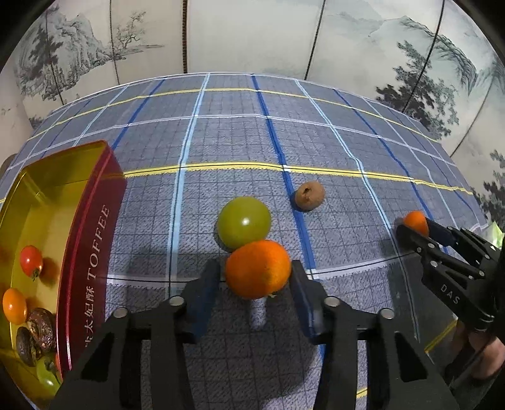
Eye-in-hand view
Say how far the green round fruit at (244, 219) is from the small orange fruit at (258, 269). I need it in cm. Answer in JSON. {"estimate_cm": 3.4}
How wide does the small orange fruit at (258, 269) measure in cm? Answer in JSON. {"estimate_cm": 3.7}
